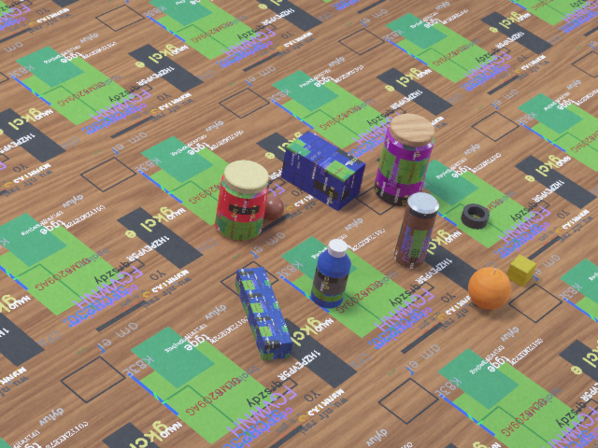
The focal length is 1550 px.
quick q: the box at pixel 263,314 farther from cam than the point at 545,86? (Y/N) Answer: N
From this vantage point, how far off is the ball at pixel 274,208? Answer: ~2.67 m
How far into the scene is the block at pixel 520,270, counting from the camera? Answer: ~2.64 m
